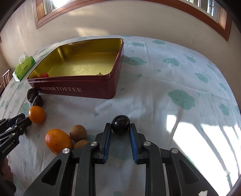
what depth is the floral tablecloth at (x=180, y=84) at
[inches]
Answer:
~7.0 inches
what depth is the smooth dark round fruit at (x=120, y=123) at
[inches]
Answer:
~4.4 inches
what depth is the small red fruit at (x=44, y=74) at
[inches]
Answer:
~7.0 inches
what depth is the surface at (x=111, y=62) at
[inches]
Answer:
~8.9 inches
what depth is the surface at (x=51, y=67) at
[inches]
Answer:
~9.2 inches
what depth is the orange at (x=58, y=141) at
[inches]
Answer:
~3.4 inches
